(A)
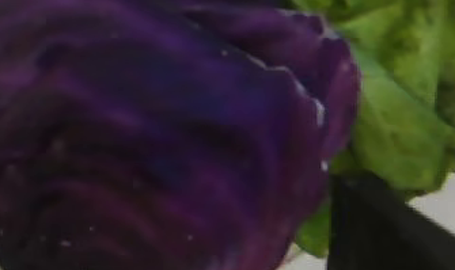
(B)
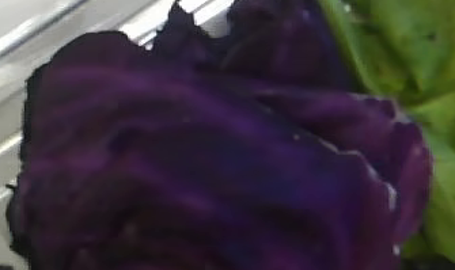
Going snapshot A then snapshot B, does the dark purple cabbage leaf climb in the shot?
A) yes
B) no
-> B) no
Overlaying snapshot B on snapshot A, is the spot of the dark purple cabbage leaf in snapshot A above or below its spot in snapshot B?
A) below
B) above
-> B) above
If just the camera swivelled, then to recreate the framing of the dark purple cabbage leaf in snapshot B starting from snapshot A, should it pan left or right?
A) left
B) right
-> A) left
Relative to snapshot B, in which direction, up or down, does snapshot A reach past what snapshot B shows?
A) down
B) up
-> A) down
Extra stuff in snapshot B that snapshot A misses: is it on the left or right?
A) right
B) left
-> B) left
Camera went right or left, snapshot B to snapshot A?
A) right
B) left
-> A) right
